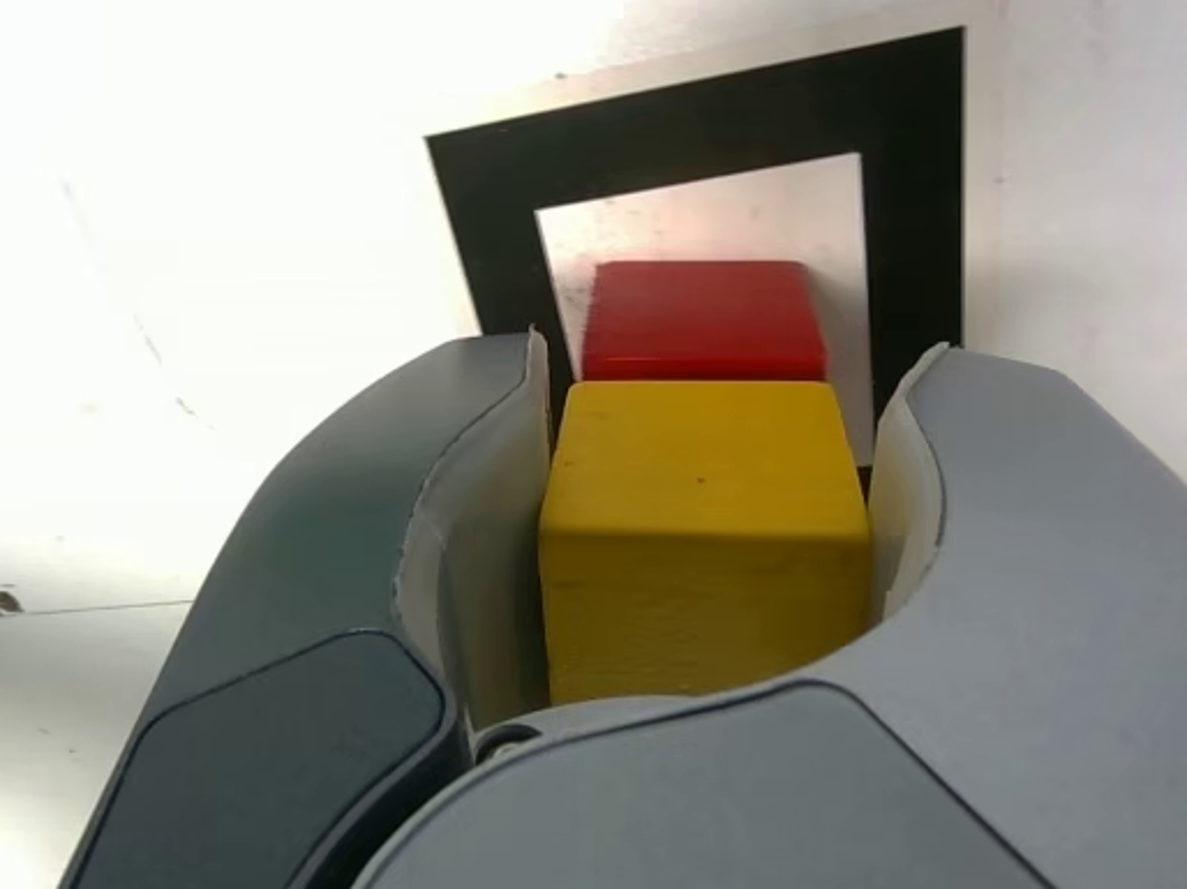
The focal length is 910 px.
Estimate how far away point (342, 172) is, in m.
0.179
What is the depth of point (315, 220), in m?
0.186
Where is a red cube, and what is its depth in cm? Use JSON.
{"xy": [700, 322], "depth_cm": 15.2}
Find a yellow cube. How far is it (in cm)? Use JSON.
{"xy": [700, 536], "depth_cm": 10.7}
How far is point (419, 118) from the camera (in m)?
0.172
